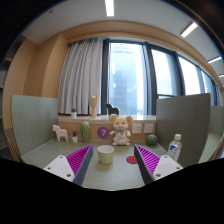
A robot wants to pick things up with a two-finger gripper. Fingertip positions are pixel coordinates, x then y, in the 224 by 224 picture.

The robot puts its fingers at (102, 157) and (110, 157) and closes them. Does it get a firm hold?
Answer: No

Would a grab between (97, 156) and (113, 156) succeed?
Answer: Yes

